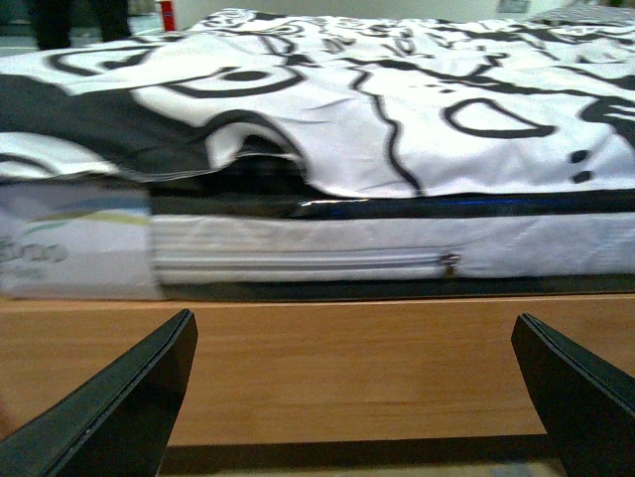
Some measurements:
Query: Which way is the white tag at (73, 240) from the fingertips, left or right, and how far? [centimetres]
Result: Roughly 17 cm to the left.
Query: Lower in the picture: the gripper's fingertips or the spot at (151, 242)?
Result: The gripper's fingertips are lower in the picture.
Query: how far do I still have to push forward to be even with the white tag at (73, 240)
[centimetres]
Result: Looks like 15 cm.
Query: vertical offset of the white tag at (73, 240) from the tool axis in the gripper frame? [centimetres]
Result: Move the gripper 6 cm down.
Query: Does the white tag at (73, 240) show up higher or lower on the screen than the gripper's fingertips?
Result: The white tag at (73, 240) is higher in the picture.
